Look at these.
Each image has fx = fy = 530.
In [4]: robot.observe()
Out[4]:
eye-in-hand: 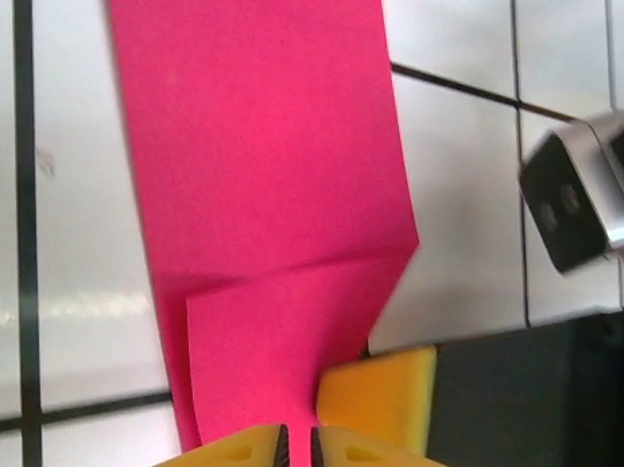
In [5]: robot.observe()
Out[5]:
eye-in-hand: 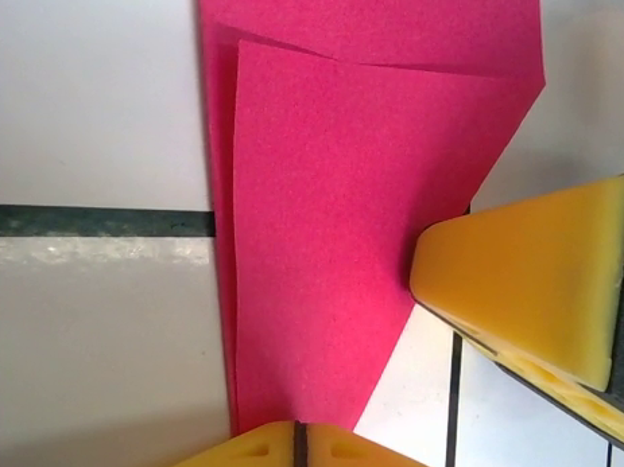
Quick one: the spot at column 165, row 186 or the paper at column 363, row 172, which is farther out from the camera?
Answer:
Looking at the paper at column 363, row 172 and the spot at column 165, row 186, the one further back is the paper at column 363, row 172.
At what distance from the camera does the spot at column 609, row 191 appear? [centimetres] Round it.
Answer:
The camera depth at the spot at column 609, row 191 is 9 cm.
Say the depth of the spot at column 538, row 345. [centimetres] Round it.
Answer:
Seen from the camera, the spot at column 538, row 345 lies at a depth of 9 cm.
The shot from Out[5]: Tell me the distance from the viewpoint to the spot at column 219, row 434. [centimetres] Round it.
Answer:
Looking through the camera, the spot at column 219, row 434 is about 9 cm away.
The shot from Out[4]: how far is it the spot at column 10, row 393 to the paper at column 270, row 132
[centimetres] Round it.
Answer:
The estimated distance from the paper at column 270, row 132 to the spot at column 10, row 393 is 9 cm.
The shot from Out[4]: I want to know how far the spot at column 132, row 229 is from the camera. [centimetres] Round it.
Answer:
The camera sees the spot at column 132, row 229 at a depth of 13 cm.
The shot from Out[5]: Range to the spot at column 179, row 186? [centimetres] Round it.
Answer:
The depth of the spot at column 179, row 186 is 8 cm.
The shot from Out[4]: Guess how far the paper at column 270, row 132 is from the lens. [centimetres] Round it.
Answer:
The camera depth at the paper at column 270, row 132 is 15 cm.
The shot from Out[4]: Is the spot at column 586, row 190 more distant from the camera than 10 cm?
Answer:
Yes
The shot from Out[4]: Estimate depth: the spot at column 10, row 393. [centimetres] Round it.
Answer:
Judging by eye, the spot at column 10, row 393 is 11 cm from the camera.
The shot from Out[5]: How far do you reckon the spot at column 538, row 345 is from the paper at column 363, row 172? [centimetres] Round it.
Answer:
The vector from the spot at column 538, row 345 to the paper at column 363, row 172 has a length of 4 cm.
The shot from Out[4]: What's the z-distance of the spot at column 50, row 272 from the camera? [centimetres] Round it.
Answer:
The depth of the spot at column 50, row 272 is 11 cm.
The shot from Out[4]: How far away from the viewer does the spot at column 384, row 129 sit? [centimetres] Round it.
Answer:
The range from the camera to the spot at column 384, row 129 is 19 cm.
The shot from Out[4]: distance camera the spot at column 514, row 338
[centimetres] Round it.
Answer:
The camera depth at the spot at column 514, row 338 is 13 cm.
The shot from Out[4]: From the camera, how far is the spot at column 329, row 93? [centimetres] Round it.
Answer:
The distance from the camera to the spot at column 329, row 93 is 17 cm.
